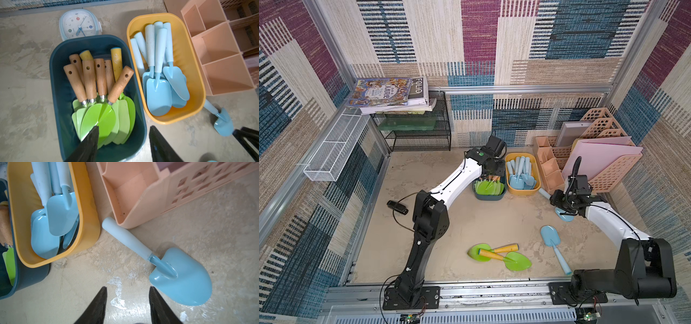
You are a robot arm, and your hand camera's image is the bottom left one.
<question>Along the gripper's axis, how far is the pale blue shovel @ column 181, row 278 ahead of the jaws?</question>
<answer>About 3.6 cm</answer>
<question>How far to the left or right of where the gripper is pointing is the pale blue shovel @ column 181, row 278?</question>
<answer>Right: 7.8 cm</answer>
